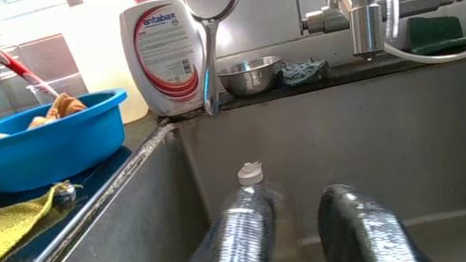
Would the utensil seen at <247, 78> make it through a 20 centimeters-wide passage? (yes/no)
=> yes
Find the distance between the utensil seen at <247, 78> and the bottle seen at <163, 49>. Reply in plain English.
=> Looks like 10.5 centimeters.
